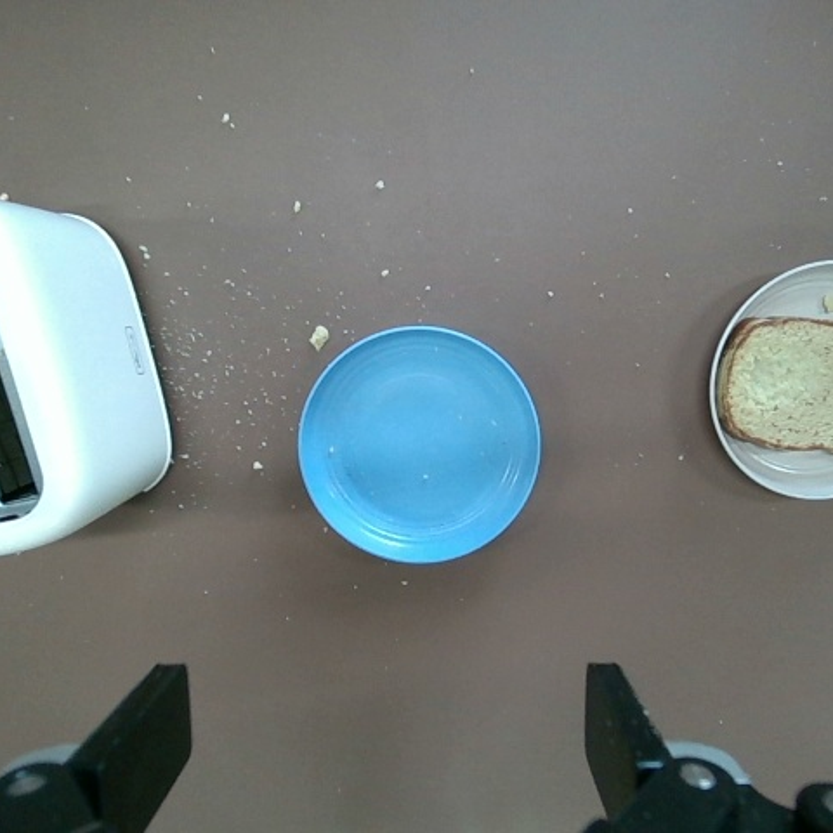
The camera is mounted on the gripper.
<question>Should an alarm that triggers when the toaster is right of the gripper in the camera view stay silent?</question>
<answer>Yes</answer>
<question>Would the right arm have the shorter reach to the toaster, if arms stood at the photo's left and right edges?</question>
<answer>No</answer>
